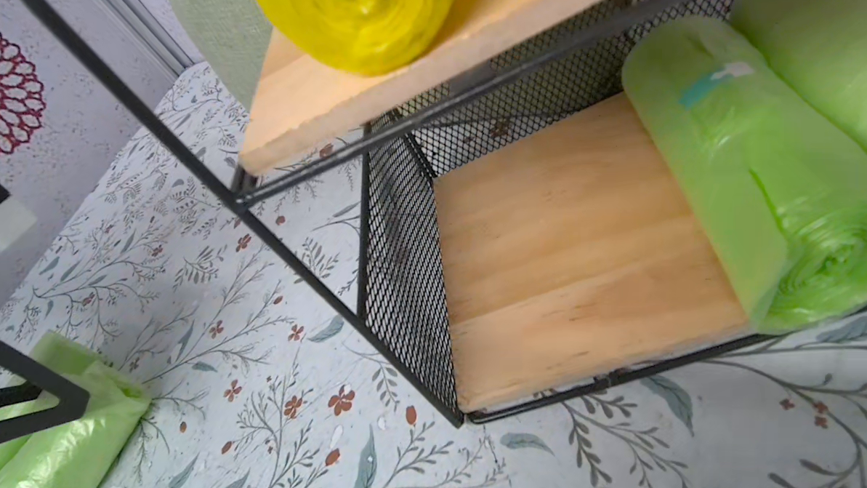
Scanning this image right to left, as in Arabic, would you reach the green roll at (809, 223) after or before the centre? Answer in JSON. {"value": "before"}
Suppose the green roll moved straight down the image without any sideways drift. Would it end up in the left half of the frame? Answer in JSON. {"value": "no"}
